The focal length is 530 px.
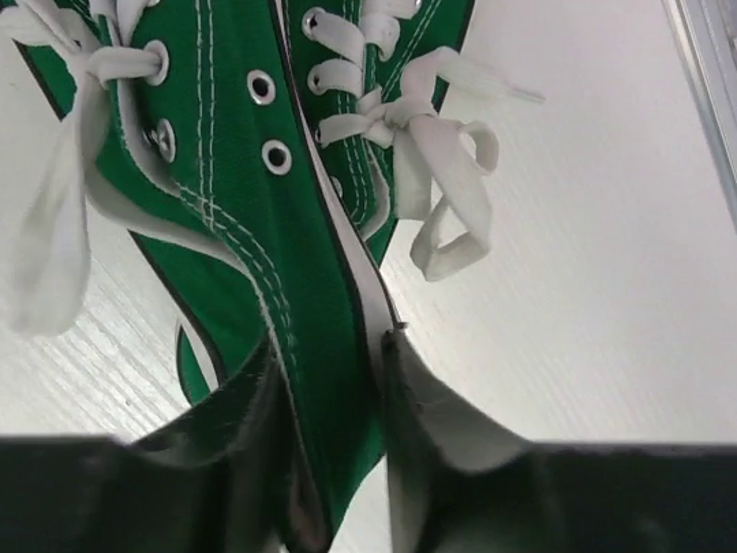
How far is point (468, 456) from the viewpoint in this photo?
6.6 centimetres

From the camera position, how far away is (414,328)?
24.6 centimetres

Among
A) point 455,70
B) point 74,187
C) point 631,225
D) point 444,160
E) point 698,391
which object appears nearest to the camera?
point 74,187

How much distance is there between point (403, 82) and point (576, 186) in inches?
4.40

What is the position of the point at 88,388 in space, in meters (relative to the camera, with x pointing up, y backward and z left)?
(-0.046, -0.214, 0.116)

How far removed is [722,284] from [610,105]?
0.124 m

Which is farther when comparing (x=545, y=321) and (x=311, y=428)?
(x=545, y=321)

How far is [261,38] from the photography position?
11.3cm

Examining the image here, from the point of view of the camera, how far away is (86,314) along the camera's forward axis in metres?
0.206

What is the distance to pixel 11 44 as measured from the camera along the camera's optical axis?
17.6cm

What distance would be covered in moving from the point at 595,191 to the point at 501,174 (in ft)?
0.167

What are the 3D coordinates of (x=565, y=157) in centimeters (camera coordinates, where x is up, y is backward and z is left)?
(5.4, -24.5, -8.9)

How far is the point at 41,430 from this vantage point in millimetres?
213

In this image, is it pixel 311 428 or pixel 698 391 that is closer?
pixel 311 428

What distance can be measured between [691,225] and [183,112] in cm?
26.1

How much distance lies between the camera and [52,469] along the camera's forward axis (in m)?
0.032

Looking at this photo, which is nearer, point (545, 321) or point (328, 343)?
point (328, 343)

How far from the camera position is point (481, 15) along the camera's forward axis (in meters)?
0.217

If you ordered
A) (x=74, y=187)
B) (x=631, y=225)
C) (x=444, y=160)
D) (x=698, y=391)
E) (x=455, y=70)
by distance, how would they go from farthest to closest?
(x=698, y=391) → (x=631, y=225) → (x=455, y=70) → (x=444, y=160) → (x=74, y=187)

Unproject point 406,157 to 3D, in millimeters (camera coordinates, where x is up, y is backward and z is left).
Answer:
(36, -162, -11)

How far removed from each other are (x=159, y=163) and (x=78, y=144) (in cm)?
1.8

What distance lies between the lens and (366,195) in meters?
0.168

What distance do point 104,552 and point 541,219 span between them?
240 millimetres
